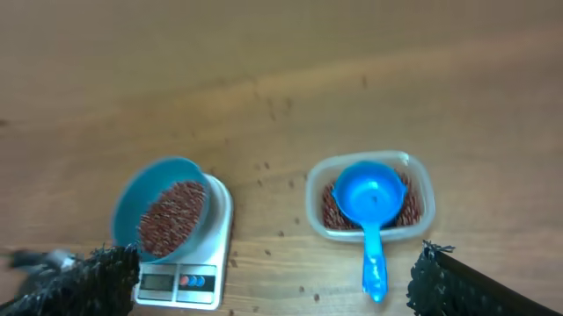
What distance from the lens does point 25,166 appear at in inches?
29.66

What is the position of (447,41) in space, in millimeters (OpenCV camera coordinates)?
(327, -224, 550)

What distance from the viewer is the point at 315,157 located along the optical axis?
511 millimetres

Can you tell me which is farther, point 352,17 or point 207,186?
point 352,17

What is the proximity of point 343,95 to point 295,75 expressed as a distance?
127mm

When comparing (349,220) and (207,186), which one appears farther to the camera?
(207,186)

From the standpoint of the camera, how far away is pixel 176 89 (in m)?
0.717

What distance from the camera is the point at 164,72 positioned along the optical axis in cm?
67.0

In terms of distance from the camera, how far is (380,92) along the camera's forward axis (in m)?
0.539

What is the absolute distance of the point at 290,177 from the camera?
1.659 feet

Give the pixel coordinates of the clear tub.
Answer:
(314, 190)

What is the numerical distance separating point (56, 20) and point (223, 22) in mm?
338

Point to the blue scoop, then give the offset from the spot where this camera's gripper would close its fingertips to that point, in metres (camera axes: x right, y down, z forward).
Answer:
(369, 197), offset (0.132, 0.025, 0.318)

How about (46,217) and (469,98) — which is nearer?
(469,98)

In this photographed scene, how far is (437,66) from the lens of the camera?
0.531 m

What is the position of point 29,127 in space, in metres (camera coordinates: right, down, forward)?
(-0.744, -0.087, 0.842)

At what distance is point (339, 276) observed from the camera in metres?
0.406

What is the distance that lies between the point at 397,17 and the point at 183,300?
608 millimetres

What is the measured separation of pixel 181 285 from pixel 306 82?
1.476 ft
